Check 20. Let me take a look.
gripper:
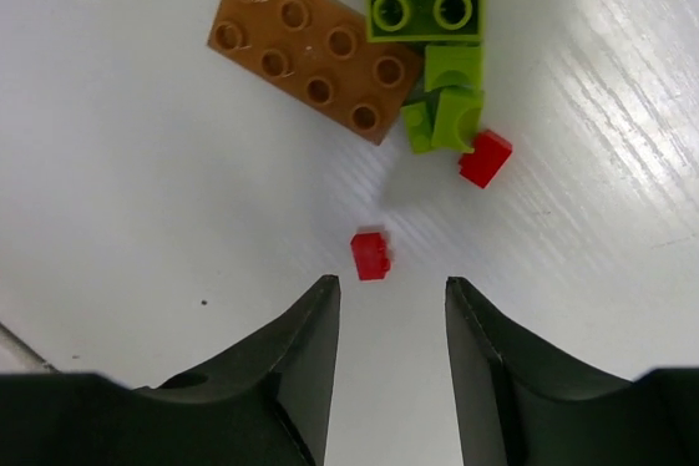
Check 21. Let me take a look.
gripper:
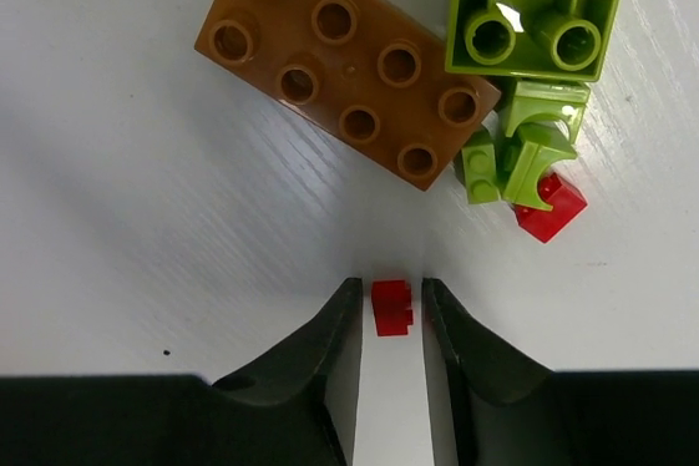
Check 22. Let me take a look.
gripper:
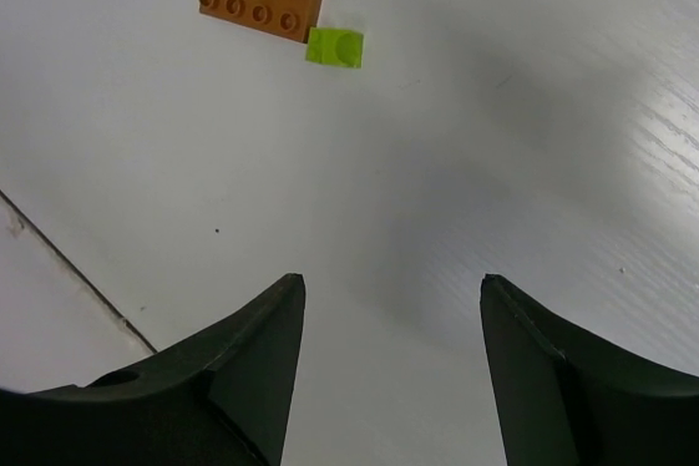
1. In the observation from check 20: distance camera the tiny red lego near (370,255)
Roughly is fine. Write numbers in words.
Eighteen centimetres.
